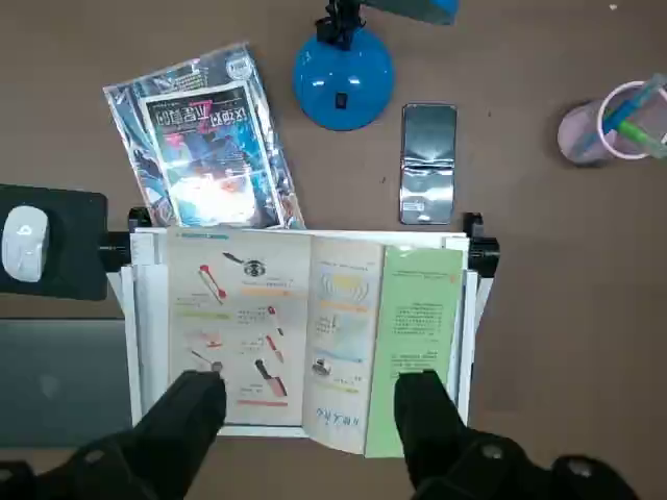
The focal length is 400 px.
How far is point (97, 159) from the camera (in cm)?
57.6
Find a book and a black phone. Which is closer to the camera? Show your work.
Book: at (309, 323), depth: about 47.1 cm
Black phone: at (429, 124), depth: about 56.0 cm
Depths: 47.1 < 56.0
Answer: book
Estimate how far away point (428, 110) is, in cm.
55.8
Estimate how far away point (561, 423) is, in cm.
62.4
